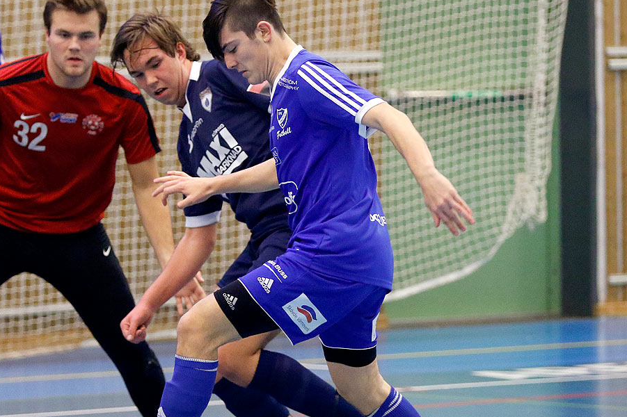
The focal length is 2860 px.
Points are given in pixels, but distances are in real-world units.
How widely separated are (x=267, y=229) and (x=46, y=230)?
153 centimetres

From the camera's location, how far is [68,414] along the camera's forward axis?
15.0m

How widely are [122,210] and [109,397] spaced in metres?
5.66

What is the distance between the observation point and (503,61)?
81.6 feet

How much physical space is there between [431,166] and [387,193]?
16.8 meters

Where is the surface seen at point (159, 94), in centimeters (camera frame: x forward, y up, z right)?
(991, 40, -53)

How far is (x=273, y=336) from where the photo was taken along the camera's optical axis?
9888mm

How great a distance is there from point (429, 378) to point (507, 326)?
22.7 feet

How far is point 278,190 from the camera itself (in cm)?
1003

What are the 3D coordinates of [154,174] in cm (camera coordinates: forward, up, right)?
(1147, 14, -64)

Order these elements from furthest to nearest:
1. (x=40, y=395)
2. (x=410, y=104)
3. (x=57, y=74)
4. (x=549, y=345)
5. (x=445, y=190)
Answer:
(x=410, y=104)
(x=549, y=345)
(x=40, y=395)
(x=57, y=74)
(x=445, y=190)

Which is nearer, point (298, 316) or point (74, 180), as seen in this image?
point (298, 316)

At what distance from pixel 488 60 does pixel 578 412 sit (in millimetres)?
10989

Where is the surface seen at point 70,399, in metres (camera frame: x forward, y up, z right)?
(16.20, -1.09, -1.38)

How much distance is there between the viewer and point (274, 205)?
9966mm

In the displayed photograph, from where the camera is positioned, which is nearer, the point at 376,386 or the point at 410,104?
the point at 376,386

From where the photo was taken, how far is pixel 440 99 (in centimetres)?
2458

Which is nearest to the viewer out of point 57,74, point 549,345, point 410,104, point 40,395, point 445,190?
point 445,190

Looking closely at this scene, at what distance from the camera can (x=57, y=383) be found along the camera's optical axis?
58.3ft

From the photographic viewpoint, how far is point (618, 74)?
83.3ft

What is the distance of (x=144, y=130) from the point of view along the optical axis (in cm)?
1135

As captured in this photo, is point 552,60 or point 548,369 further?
point 552,60

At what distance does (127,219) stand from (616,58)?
5.59m
